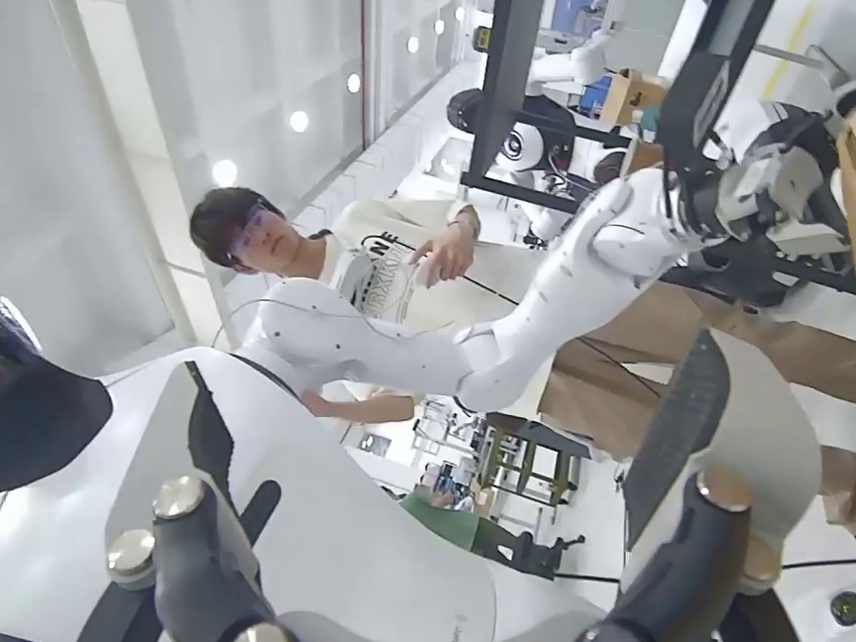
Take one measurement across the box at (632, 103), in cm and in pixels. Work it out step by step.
Actual size ≈ 16.7 cm
Endpoints: (627, 123), (641, 74)
Size in the image = √((641 − 627)² + (123 − 74)²) = 51 px
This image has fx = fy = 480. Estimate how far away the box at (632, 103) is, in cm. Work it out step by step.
Depth = focal length × actual size / size in the image = 480 × 16.7 / 51 = 157.2 cm
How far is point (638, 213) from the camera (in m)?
0.48
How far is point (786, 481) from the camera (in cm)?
7.7
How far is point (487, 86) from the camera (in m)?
0.73
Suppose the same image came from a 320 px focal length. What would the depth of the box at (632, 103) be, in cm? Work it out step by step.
Depth = focal length × actual size / size in the image = 320 × 16.7 / 51 = 104.8 cm
